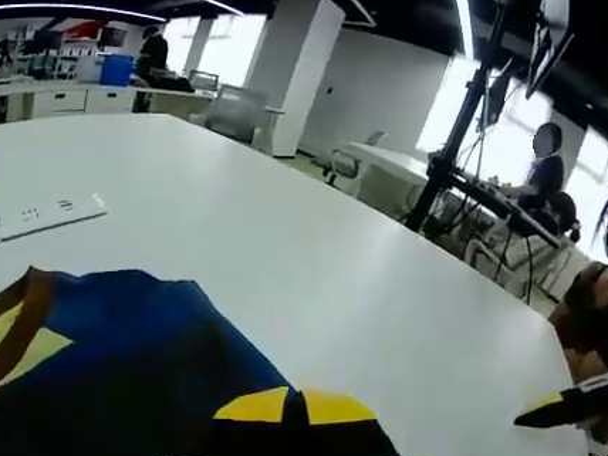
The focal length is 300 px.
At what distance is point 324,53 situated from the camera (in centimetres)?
400.3

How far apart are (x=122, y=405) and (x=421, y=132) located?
15.797 ft

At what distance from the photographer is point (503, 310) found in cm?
36.5

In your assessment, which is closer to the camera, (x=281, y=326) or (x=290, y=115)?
(x=281, y=326)

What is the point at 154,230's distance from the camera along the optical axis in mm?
252

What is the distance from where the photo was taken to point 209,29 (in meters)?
4.967

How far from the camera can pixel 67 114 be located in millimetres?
1425

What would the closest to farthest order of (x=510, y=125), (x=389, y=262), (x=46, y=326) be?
1. (x=46, y=326)
2. (x=389, y=262)
3. (x=510, y=125)

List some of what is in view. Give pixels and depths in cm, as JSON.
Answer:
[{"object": "white table", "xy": [291, 257], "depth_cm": 29.2}, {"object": "garment", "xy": [64, 414], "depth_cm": 8.1}]

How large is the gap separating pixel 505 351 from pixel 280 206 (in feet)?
1.115

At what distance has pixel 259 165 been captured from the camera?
57.3 centimetres

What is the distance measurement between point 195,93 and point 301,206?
7.901ft

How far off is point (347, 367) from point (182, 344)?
0.356 feet

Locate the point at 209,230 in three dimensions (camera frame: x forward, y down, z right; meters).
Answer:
(0.286, 0.002, -0.093)

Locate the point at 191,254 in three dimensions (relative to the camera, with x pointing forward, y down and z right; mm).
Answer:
(238, 21, -95)

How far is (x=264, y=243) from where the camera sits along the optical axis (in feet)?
0.982

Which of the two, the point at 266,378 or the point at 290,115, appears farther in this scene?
the point at 290,115

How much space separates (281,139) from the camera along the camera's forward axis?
427.9 cm
